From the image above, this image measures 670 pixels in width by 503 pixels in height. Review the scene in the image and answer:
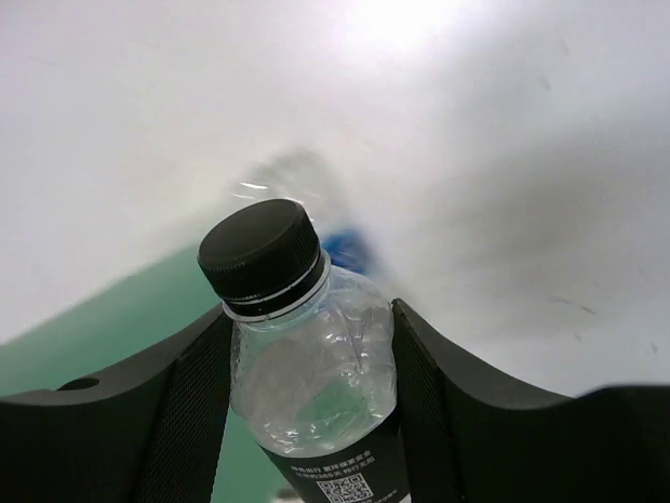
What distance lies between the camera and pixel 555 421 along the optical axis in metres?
0.043

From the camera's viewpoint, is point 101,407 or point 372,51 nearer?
point 101,407

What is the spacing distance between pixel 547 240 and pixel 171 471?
12.12 inches

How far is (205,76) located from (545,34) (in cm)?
26.7

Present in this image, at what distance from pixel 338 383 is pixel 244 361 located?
2.8 cm

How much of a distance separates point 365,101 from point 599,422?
1.047 feet

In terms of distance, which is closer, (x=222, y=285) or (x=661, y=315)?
(x=222, y=285)

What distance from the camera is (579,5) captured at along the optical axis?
0.837 ft

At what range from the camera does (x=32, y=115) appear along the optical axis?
1.545 feet

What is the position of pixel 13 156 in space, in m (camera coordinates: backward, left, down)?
(-0.513, 0.393, -0.116)

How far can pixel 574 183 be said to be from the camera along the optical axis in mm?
295

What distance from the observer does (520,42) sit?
0.274 m

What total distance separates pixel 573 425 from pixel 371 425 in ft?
0.248

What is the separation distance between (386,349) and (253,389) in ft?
0.127

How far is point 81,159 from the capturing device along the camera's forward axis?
0.471 m

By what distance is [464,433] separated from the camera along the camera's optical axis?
0.207 ft

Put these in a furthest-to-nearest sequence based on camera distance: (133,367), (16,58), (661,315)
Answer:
1. (16,58)
2. (661,315)
3. (133,367)

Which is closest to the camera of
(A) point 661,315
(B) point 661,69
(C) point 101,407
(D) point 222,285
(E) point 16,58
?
(C) point 101,407

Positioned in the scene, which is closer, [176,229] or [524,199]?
[524,199]

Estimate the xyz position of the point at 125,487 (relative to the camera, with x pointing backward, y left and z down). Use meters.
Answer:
(-0.070, 0.035, 0.040)

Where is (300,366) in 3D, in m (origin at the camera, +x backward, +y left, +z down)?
(-0.111, 0.009, 0.030)

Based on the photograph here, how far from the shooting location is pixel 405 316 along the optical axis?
0.126 meters

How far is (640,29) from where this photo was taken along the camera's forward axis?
0.249 meters
